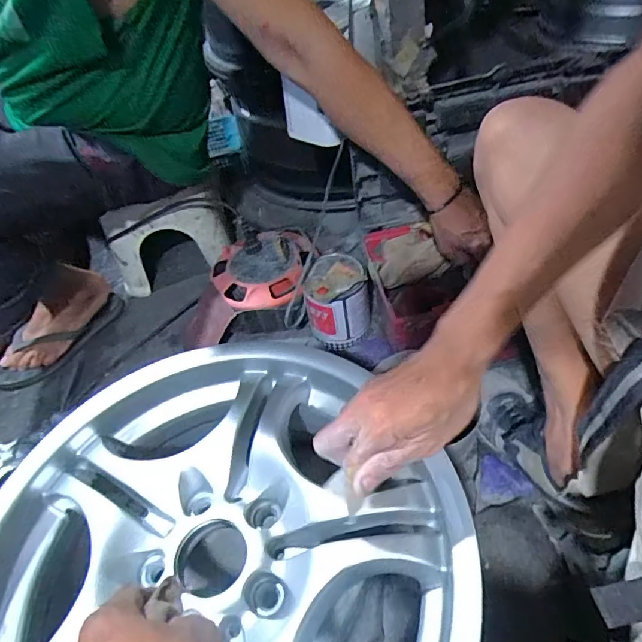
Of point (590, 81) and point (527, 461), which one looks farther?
point (590, 81)

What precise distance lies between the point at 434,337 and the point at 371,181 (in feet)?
1.316

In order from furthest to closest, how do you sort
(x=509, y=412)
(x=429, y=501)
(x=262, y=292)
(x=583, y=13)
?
(x=583, y=13), (x=262, y=292), (x=509, y=412), (x=429, y=501)

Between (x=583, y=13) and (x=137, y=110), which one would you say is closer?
(x=137, y=110)

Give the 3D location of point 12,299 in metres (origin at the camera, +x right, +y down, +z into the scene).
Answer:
(-0.464, -0.032, 0.720)

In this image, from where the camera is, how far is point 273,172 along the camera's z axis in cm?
106.2

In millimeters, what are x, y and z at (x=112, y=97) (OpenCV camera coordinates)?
(-259, -278, 595)

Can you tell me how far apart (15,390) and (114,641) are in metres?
0.746

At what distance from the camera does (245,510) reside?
47.2 centimetres

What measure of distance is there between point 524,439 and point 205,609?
0.403m

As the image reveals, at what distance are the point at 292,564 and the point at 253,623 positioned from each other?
0.179 feet

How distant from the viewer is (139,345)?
851mm

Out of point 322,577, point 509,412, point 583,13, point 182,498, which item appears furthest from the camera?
point 583,13

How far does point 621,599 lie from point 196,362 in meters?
0.452

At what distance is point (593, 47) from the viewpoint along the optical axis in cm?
105.3

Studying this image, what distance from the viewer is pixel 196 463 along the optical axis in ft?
1.661

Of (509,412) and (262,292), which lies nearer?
(509,412)

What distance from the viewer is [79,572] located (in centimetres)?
53.6

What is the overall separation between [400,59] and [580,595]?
0.688 m

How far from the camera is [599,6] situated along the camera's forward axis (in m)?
1.012

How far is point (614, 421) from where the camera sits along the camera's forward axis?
42.4 cm

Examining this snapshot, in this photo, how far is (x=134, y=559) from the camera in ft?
1.469

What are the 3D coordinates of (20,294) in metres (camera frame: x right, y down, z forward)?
(-0.453, -0.040, 0.720)
